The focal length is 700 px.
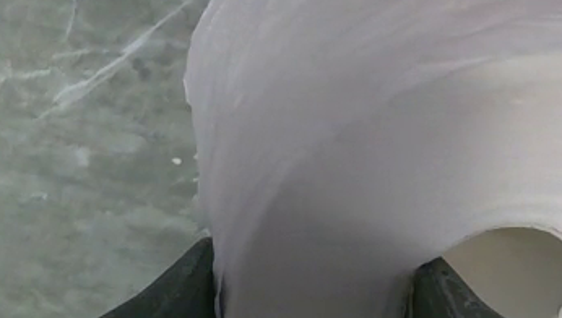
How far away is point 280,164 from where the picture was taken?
0.365 feet

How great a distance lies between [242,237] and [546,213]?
54 millimetres

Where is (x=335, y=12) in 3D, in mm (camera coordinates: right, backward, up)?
(10, -130, 27)

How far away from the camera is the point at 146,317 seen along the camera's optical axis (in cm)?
10.0

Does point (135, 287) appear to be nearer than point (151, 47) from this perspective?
No

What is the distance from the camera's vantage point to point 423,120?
0.11 metres

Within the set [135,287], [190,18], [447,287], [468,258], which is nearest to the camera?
[447,287]

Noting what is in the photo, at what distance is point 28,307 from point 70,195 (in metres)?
0.06

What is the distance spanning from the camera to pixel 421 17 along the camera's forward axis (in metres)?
0.12

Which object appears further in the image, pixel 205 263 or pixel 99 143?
pixel 99 143

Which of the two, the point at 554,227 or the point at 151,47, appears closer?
the point at 554,227

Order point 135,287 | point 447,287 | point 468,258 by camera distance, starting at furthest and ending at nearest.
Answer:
1. point 135,287
2. point 468,258
3. point 447,287

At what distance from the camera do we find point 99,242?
28.8 cm

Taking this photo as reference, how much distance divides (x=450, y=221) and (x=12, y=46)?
0.18 m

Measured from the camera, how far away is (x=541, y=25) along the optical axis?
0.361 ft

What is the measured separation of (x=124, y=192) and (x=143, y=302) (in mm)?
178

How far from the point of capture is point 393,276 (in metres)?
0.12

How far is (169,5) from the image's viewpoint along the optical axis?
250 millimetres

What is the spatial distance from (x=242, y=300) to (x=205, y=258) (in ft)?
0.04

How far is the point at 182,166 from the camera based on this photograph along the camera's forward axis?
0.28 meters

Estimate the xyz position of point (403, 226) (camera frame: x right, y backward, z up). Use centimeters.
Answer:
(2.1, -11.8, -1.2)

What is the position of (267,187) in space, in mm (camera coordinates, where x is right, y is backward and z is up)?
(-2, -112, -5)
